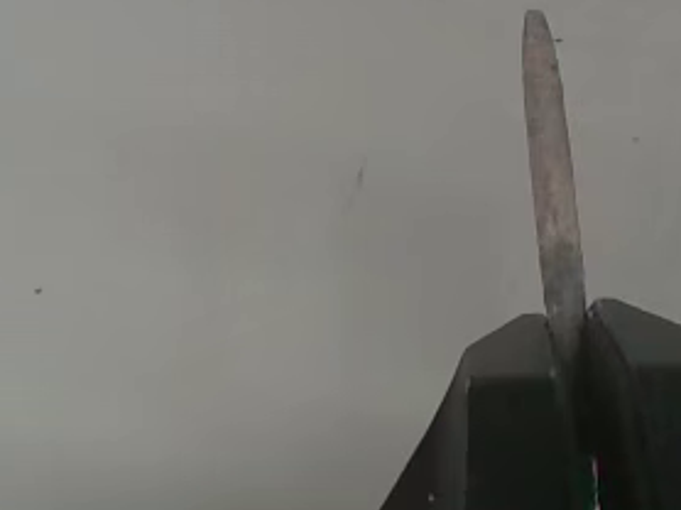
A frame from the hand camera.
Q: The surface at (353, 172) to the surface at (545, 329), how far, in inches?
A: 2.8 in.
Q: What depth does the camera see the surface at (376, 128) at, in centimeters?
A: 15.7 cm.
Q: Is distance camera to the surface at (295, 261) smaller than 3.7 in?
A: No.
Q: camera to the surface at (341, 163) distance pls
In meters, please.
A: 0.155 m.
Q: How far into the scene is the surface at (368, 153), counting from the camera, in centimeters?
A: 15.5 cm.
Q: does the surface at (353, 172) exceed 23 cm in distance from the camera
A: No.
